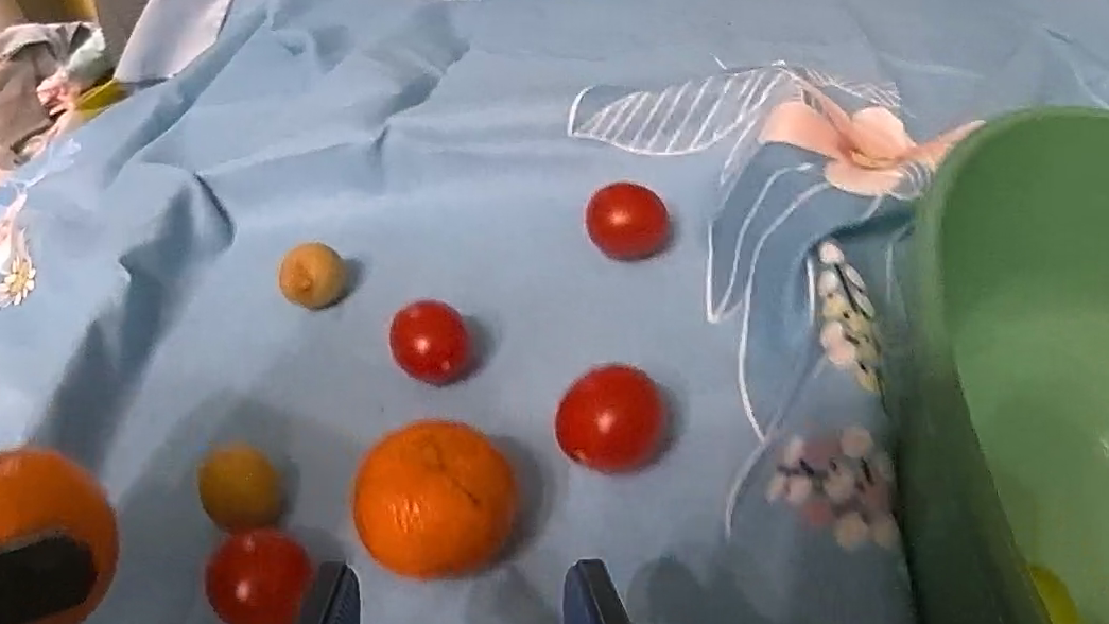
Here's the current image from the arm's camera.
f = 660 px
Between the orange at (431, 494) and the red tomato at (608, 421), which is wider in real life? The orange
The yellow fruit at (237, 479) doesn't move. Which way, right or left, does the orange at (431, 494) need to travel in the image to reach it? Left
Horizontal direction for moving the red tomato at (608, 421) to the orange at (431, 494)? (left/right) Left
